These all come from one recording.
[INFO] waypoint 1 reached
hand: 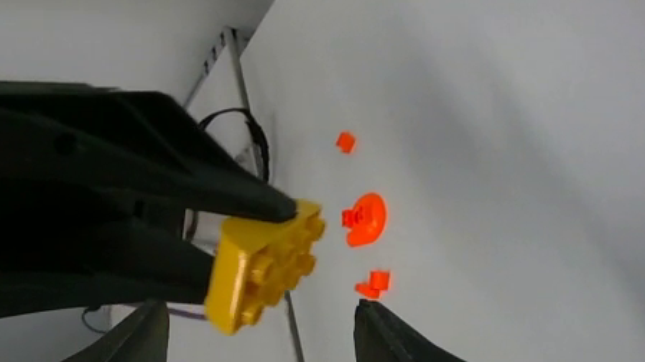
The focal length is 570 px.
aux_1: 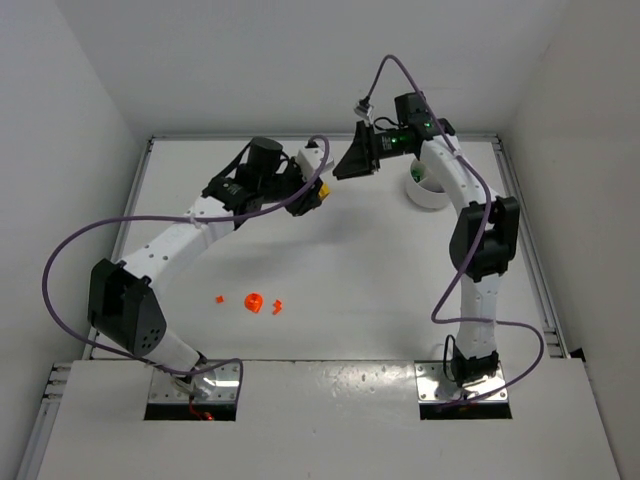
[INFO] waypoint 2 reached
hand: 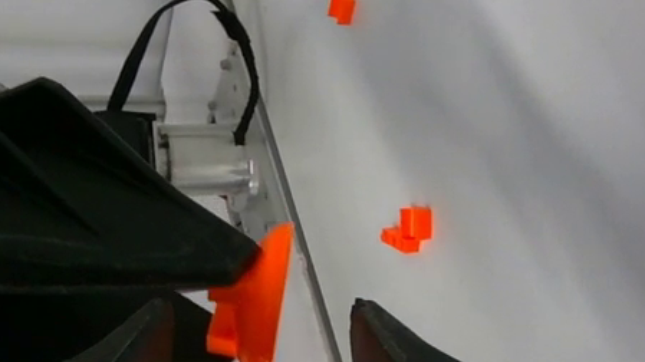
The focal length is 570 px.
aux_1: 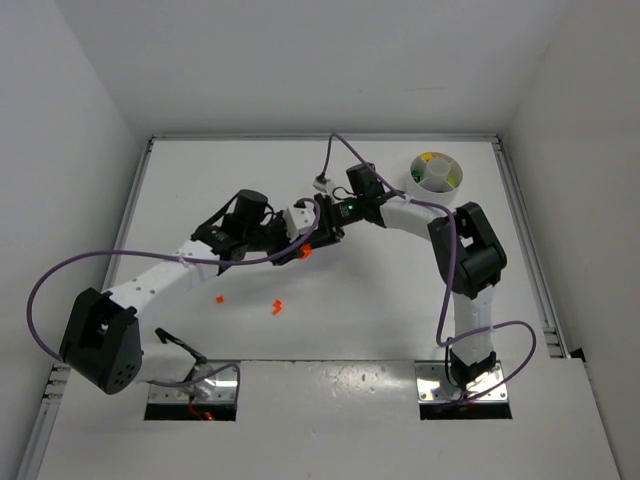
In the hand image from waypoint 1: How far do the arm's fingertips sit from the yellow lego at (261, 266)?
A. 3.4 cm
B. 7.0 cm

A

